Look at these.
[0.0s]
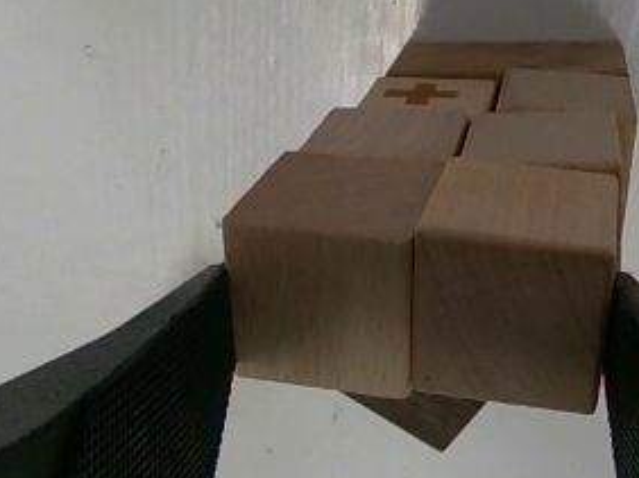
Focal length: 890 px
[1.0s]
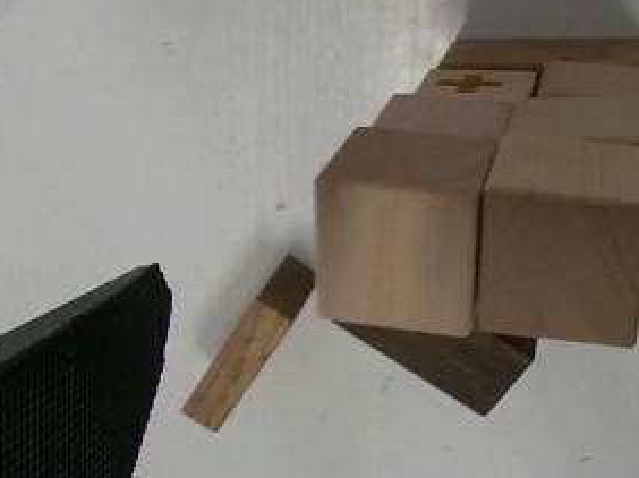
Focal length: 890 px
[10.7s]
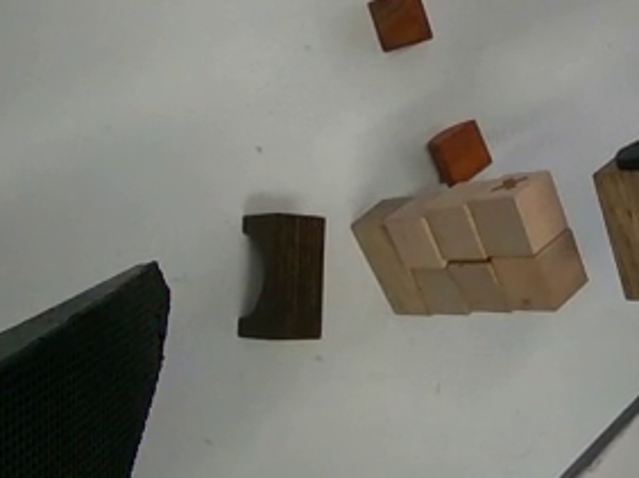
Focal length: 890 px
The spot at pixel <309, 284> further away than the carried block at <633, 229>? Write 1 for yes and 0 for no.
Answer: 1
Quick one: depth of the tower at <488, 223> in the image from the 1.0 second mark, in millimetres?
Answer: Approx. 157 millimetres
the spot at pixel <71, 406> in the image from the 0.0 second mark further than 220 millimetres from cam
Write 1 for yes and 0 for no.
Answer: 0
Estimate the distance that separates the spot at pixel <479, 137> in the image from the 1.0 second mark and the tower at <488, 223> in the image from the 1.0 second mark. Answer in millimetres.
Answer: Approx. 30 millimetres
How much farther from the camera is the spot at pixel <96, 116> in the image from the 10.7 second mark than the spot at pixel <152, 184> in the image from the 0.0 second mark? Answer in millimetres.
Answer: 122 millimetres
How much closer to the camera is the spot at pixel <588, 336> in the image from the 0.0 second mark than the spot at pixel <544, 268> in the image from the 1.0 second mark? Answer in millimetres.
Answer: 26 millimetres
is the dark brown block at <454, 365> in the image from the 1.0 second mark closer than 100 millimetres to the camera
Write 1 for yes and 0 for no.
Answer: 0
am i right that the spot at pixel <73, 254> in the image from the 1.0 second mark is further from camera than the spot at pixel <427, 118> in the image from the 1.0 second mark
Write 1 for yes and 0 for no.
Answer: 1
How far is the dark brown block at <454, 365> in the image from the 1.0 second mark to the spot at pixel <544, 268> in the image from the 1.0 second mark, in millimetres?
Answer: Approx. 130 millimetres
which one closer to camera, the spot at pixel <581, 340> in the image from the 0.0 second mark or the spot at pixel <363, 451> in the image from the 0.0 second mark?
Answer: The spot at pixel <581, 340> in the image from the 0.0 second mark
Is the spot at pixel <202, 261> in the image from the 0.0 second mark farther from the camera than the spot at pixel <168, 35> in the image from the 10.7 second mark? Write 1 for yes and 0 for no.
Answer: 0
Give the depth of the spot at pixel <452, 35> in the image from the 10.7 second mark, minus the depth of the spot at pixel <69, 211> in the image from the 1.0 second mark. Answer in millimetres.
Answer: 202 millimetres
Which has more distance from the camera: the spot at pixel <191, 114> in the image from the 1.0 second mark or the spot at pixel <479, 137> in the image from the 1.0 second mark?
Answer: The spot at pixel <191, 114> in the image from the 1.0 second mark
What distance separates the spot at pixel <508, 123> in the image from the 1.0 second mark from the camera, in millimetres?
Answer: Approx. 188 millimetres
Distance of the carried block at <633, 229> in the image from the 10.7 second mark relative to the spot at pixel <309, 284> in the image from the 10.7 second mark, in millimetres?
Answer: Approx. 157 millimetres
